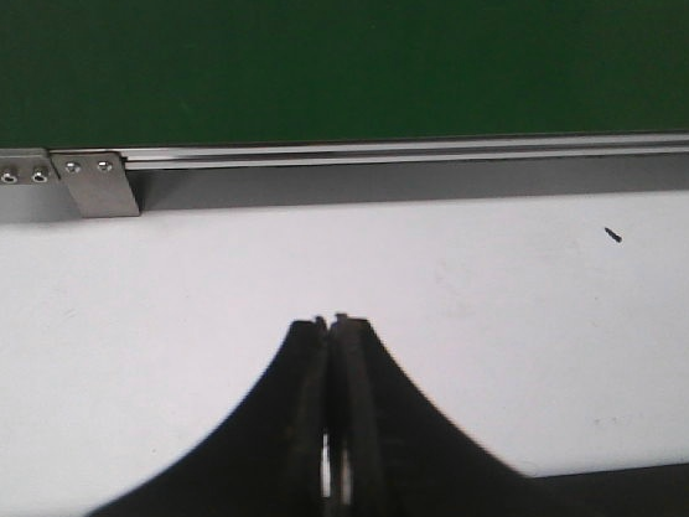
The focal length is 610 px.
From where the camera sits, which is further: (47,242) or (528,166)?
(528,166)

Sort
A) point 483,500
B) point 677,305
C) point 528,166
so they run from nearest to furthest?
point 483,500 < point 677,305 < point 528,166

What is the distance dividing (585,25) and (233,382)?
0.306m

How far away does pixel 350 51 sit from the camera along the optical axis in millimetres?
353

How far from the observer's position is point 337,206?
38.8 cm

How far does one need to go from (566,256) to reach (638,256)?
4.7 cm

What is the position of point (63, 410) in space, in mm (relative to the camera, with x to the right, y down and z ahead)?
(-146, 79, 320)

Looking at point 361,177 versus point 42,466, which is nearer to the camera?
point 42,466

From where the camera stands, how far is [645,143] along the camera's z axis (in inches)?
14.03

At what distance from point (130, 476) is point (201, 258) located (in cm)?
12.2

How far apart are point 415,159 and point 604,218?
146 mm

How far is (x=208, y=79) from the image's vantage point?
33.3cm

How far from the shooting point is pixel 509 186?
408 mm

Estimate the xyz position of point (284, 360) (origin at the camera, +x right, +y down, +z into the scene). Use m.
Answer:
(-0.010, 0.017, 0.103)

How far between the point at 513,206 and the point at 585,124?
73 mm

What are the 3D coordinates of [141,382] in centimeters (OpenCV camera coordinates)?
(-10.9, 6.6, 33.0)

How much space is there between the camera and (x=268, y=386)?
0.094 m

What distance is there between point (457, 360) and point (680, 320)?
143 mm

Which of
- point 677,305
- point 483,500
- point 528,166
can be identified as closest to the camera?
point 483,500

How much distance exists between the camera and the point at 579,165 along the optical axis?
42.2 cm

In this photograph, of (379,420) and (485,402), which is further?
(485,402)

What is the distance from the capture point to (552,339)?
0.367 metres

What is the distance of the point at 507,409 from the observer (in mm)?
347
